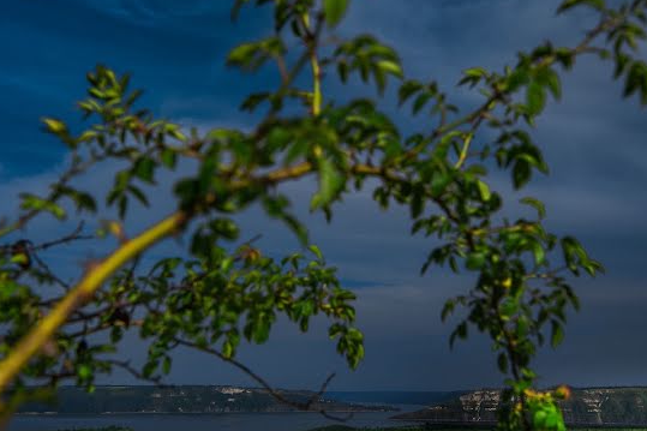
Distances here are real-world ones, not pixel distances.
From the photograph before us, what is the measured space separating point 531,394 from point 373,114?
1.49m

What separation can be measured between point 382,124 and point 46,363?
2.12 m

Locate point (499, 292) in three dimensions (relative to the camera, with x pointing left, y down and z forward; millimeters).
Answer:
(-680, 291, 2412)

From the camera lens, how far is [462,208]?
7.50 ft

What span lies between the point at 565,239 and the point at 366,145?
971mm

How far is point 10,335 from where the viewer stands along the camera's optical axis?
9.10 feet

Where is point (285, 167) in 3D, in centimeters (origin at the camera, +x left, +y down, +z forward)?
(9, -12, 153)

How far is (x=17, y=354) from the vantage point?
112cm

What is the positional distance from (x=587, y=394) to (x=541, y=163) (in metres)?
87.9

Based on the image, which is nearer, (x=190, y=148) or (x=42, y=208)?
(x=190, y=148)

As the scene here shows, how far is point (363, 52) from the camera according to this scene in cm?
167

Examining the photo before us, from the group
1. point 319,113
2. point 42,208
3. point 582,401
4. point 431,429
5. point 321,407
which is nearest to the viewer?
point 319,113

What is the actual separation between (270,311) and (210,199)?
191 cm

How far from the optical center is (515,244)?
86.5 inches

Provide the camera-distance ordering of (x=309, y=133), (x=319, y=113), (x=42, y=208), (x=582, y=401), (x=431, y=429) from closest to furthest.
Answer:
1. (x=309, y=133)
2. (x=319, y=113)
3. (x=42, y=208)
4. (x=431, y=429)
5. (x=582, y=401)

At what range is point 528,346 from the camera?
249cm

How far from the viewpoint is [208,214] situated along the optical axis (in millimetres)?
1472

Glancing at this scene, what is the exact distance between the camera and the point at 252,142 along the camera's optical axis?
1487 mm

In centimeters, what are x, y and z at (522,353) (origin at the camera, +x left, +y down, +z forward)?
(-79, 54, 250)

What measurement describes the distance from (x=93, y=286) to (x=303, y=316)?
2.07 meters

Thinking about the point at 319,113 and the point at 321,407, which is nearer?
the point at 319,113

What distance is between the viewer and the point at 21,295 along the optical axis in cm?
268

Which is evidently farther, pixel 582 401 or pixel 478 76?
pixel 582 401
